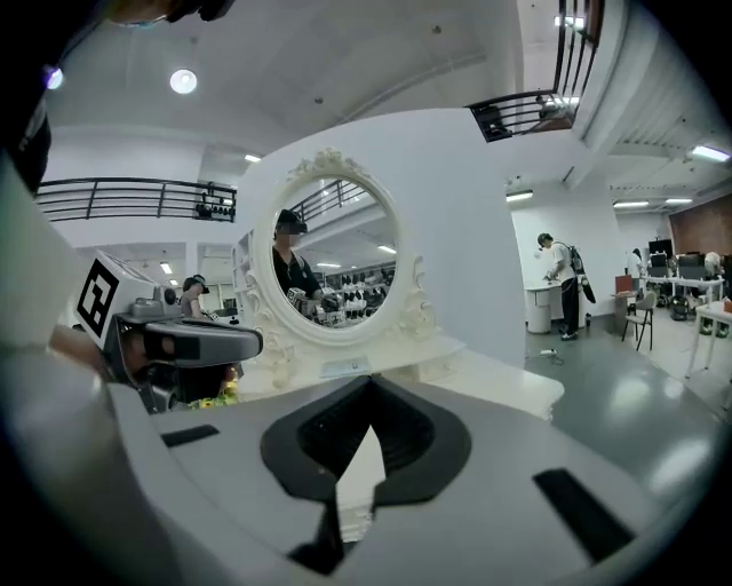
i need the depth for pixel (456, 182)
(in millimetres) 644 millimetres
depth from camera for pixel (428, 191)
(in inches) 26.0 inches
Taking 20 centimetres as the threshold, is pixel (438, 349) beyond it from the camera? yes
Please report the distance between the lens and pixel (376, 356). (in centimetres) 49.4 centimetres
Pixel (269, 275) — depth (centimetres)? 45.5 centimetres
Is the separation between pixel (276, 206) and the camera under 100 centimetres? yes
